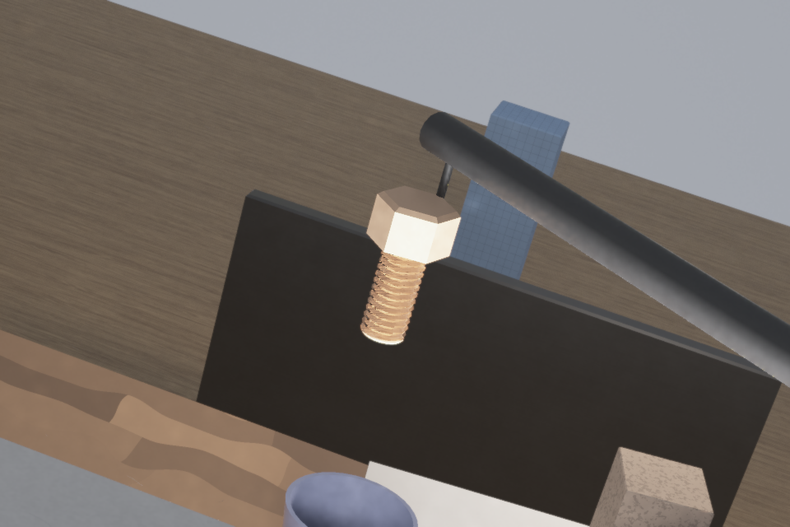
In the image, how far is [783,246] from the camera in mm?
5088

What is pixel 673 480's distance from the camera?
3.418ft

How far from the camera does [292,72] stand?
17.933 ft

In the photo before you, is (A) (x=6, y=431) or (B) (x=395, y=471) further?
(B) (x=395, y=471)

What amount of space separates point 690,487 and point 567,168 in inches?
168.25

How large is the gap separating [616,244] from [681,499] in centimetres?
73.2

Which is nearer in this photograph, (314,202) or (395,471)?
(395,471)

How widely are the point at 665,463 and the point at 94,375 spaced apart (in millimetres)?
431

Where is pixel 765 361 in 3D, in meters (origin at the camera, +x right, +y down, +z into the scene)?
(0.074, 0.020, 0.294)

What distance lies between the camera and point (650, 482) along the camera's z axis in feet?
3.38

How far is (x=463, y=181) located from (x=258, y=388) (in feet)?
8.12

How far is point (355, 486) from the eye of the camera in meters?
0.92

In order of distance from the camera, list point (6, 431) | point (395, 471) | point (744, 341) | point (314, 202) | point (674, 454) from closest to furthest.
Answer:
point (744, 341)
point (6, 431)
point (395, 471)
point (674, 454)
point (314, 202)

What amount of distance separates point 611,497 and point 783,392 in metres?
3.00

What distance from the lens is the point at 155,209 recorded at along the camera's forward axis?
3.92 m

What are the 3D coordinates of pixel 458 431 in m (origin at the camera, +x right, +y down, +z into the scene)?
(0.103, 0.270, 2.368)

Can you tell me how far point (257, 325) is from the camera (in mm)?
2396

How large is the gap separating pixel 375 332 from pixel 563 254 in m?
4.09

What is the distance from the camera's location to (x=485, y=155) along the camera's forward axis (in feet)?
1.16

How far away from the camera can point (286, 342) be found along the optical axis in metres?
2.39

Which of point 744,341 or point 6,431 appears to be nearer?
point 744,341

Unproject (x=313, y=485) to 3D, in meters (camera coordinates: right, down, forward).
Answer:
(-0.050, 0.137, 0.909)

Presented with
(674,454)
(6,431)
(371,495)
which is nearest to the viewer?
(371,495)
